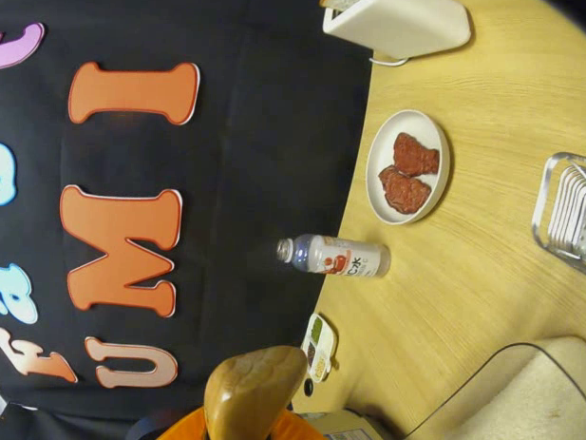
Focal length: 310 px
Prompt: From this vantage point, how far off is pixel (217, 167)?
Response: 63.0 cm

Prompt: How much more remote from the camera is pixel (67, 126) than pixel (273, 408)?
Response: 43.4 cm

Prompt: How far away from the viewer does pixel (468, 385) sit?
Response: 26.2 cm

